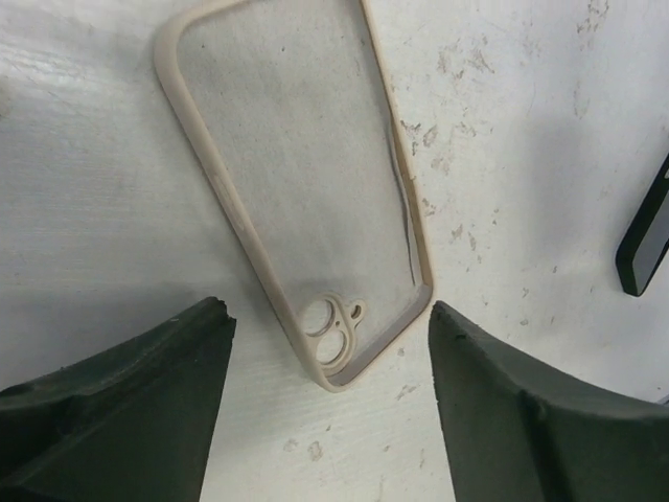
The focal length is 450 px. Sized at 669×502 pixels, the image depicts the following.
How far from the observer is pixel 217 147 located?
145 mm

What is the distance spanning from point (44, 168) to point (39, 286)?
32 mm

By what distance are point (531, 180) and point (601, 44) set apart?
3.94 inches

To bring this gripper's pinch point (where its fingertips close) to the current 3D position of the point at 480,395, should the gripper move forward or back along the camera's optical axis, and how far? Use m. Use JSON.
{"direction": "back", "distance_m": 0.061}

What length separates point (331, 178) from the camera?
17.5cm

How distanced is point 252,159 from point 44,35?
2.53 inches

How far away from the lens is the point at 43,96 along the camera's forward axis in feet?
0.376

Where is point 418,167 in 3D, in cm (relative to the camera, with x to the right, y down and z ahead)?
(3.8, -3.7, 20.4)

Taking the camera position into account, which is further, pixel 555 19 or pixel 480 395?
pixel 555 19

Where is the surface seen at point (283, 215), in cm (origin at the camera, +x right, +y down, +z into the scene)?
(-1.8, -1.3, 16.6)

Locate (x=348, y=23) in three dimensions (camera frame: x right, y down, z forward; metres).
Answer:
(0.005, -0.082, 0.163)

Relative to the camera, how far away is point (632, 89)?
319 millimetres

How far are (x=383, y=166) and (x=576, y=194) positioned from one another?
7.25 inches

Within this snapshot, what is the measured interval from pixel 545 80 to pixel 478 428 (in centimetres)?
22.4

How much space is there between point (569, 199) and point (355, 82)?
0.656 feet

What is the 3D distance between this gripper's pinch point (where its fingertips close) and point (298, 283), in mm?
32

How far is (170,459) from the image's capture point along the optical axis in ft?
0.329

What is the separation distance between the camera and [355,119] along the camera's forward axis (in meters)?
0.175

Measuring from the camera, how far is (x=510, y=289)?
11.09 inches

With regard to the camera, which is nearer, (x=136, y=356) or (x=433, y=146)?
(x=136, y=356)

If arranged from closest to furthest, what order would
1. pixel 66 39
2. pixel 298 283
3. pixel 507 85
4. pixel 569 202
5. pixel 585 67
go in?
pixel 66 39
pixel 298 283
pixel 507 85
pixel 585 67
pixel 569 202

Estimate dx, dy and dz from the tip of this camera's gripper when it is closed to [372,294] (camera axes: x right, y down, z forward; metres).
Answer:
(0.020, 0.001, 0.055)

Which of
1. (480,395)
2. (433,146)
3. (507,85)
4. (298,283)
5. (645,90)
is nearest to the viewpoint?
(480,395)

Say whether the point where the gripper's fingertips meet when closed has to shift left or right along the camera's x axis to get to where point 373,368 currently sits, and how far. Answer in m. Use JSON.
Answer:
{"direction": "right", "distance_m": 0.022}

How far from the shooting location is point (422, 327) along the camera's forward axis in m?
0.236

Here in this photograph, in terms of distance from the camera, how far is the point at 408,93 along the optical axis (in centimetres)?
18.9

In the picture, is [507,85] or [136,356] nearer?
[136,356]
